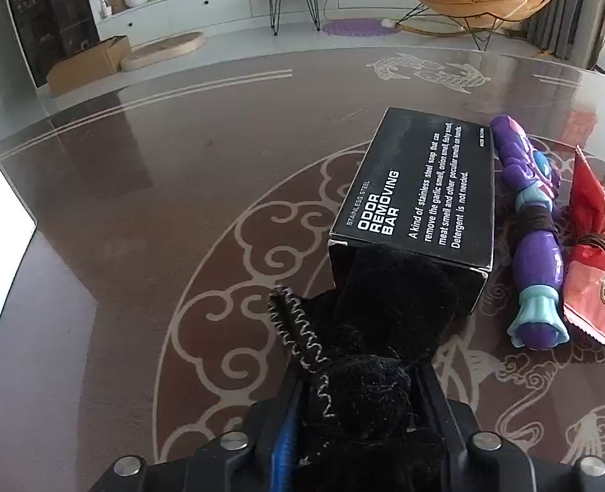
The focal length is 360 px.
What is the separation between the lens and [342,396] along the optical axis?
89 millimetres

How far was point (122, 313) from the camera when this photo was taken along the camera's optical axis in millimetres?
158

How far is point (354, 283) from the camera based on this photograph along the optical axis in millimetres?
117

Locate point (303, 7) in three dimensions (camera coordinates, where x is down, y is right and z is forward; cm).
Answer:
(-166.9, -5.8, 216.2)

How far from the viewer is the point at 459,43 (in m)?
1.683

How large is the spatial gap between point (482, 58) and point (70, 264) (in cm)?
43.6

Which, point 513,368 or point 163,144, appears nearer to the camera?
point 513,368

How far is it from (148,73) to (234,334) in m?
2.423

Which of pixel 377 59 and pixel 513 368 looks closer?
pixel 513 368

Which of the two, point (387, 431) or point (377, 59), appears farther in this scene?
point (377, 59)

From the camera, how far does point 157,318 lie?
15.4 cm

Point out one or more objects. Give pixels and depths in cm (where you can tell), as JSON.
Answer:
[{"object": "black cardboard box", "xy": [424, 190], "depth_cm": 13.8}, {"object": "black knitted glove", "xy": [365, 402], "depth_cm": 8.7}, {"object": "purple plastic toy", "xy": [535, 237], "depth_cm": 12.9}, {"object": "glass-topped round table", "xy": [141, 202]}, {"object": "red foil packet", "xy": [592, 249], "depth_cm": 12.2}]

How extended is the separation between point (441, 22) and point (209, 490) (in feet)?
7.553

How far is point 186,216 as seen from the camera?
0.645ft

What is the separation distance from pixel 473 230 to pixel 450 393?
0.060 meters

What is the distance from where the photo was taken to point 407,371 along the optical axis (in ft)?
0.334

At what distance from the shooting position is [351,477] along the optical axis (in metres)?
0.071

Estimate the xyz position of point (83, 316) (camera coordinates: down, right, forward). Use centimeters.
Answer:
(3.2, -11.4, 16.0)
